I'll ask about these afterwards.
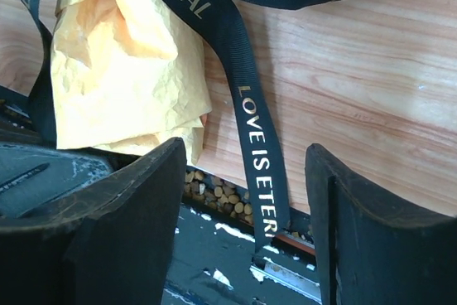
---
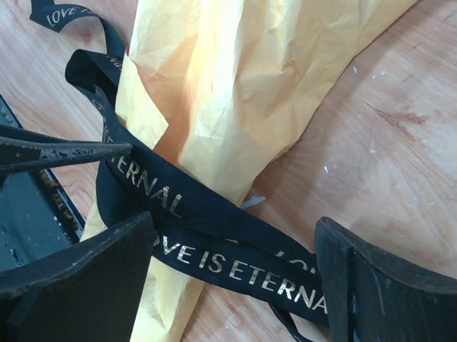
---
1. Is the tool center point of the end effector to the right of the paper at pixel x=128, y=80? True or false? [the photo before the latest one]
true
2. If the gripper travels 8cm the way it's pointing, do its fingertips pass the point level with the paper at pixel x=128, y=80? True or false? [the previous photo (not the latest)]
true
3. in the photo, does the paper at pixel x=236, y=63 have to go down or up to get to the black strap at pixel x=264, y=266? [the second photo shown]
down
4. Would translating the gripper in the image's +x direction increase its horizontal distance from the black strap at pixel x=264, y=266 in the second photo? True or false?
false
